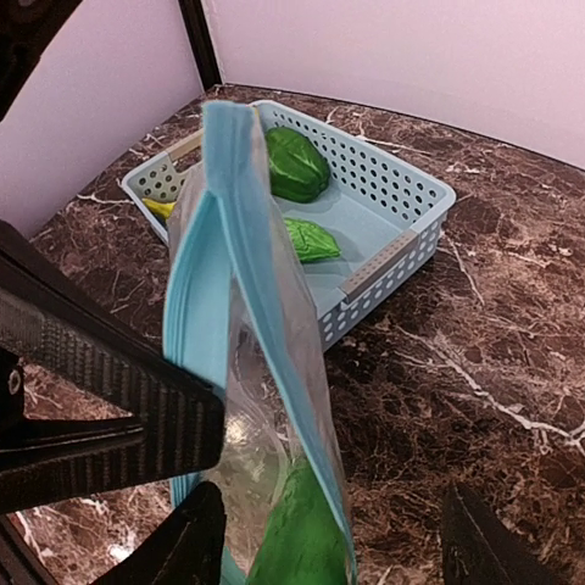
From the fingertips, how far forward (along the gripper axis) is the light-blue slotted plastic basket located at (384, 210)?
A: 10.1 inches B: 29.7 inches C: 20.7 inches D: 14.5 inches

D

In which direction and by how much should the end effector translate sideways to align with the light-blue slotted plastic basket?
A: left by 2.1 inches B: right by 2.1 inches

B

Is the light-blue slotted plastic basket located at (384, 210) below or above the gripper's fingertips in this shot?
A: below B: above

B

